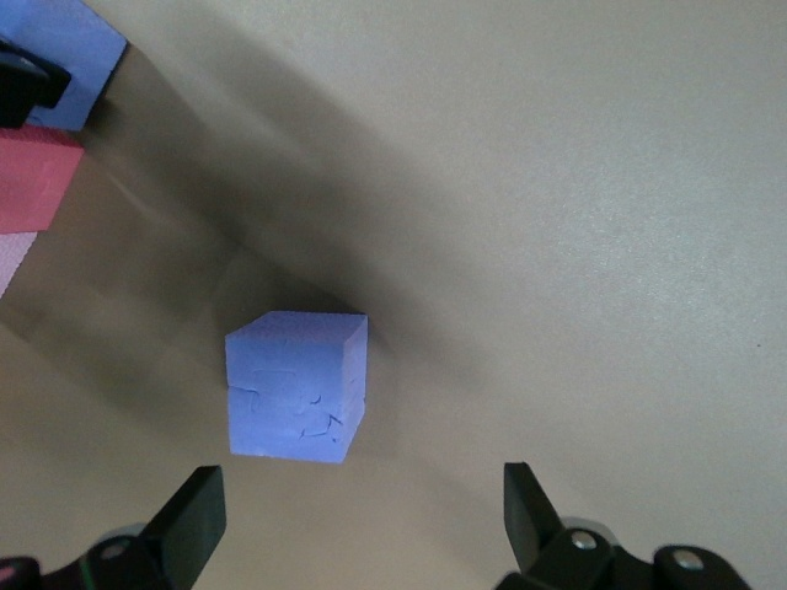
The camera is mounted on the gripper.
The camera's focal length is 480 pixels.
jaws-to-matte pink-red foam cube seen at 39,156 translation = left: 18.1 cm, up: 12.4 cm and forward: 10.8 cm
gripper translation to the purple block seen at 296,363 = left: 3.6 cm, up: 2.1 cm and forward: 6.4 cm
